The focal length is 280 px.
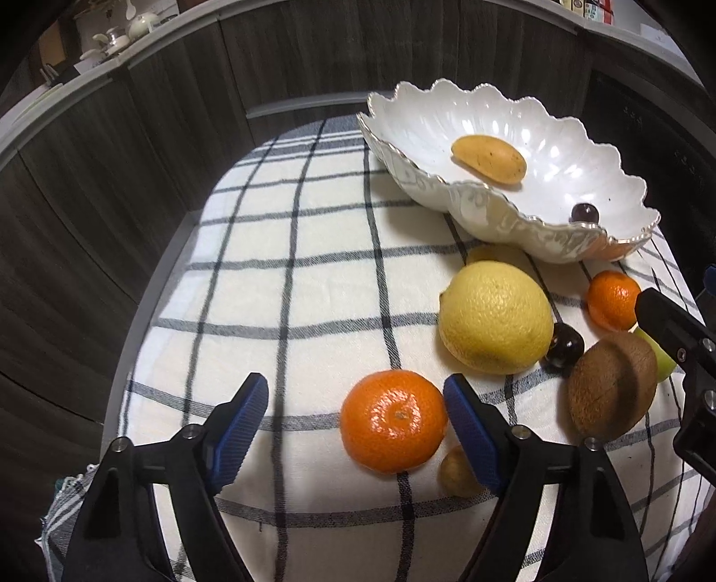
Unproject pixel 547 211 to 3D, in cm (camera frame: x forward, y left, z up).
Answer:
(19.5, -17.5, 8.2)

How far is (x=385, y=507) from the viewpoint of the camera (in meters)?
0.104

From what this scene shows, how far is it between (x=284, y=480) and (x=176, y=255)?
1069mm

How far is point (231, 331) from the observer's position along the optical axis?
16.4cm

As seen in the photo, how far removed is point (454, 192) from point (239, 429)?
145 millimetres

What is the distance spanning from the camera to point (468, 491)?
0.302 feet

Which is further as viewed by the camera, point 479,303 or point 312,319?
point 312,319

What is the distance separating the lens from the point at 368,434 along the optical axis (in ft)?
0.315

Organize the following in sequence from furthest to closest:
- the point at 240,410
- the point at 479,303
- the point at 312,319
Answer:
1. the point at 312,319
2. the point at 479,303
3. the point at 240,410

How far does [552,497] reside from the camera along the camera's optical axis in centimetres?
9.0

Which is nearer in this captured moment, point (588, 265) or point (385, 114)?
point (588, 265)

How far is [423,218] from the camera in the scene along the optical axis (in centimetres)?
20.6

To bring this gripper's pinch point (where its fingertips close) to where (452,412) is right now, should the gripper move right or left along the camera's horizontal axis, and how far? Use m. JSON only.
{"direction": "right", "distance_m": 0.039}

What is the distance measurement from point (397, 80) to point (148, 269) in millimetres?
972

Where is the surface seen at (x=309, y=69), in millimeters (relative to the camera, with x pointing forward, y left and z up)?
(530, 118, 617)

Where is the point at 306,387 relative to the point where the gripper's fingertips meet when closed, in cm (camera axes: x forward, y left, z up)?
(1.1, 2.5, -1.1)

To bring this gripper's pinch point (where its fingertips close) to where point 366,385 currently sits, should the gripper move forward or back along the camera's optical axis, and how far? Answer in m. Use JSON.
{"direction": "back", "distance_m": 0.022}

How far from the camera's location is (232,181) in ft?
0.885

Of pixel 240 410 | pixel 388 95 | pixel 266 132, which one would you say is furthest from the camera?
pixel 266 132

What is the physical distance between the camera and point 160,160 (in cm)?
72.0

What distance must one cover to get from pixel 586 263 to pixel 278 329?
250 mm

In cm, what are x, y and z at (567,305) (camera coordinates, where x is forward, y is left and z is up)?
(15.4, -15.2, -0.2)

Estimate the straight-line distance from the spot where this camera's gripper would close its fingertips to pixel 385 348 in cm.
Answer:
2.8

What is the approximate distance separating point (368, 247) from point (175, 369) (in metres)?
0.158

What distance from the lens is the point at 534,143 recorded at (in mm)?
242

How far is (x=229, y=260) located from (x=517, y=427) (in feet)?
0.689

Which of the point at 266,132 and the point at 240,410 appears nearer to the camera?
the point at 240,410
